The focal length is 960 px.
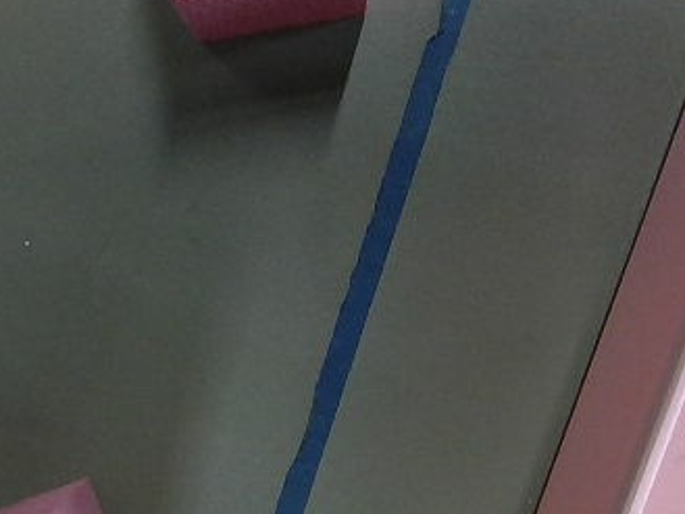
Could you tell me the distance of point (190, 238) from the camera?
338 millimetres

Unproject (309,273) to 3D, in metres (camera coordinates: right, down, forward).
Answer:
(-0.012, 0.006, 0.338)

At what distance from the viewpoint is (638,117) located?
13.34 inches

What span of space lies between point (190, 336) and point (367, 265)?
0.221 feet

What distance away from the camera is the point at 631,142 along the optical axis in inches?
13.34

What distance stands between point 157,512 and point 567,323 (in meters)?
0.160

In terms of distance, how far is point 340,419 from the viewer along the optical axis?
0.338m

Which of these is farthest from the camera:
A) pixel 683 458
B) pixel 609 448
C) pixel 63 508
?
pixel 683 458

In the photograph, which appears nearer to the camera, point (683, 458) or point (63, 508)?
point (63, 508)

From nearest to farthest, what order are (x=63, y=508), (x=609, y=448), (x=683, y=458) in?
(x=609, y=448) < (x=63, y=508) < (x=683, y=458)

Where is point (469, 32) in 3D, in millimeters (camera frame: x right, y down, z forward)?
(43, -77, 339)

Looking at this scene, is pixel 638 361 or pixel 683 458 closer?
pixel 638 361

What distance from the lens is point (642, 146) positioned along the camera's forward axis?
0.339 meters

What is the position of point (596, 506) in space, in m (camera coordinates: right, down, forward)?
(0.070, 0.069, 0.266)

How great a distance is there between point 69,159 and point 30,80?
0.101 ft

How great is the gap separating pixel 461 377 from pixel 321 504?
0.067m

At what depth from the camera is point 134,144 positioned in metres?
0.338

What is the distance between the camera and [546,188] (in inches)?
13.34

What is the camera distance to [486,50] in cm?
33.9

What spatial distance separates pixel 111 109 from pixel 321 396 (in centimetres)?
12.5

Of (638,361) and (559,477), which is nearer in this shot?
(638,361)

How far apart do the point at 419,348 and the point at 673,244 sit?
9.4 centimetres

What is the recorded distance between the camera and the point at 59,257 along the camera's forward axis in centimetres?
33.8
